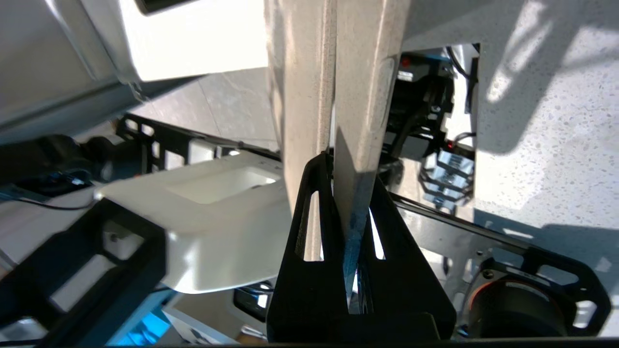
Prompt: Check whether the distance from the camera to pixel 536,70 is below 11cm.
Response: Nope.

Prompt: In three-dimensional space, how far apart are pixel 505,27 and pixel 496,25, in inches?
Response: Straight line: 0.3in.

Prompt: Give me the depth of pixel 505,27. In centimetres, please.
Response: That's 25.4cm.

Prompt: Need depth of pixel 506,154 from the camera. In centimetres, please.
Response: 29.6cm.

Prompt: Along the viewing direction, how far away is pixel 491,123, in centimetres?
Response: The camera is 28.9cm from pixel 491,123.

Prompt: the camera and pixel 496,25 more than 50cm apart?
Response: Nope.

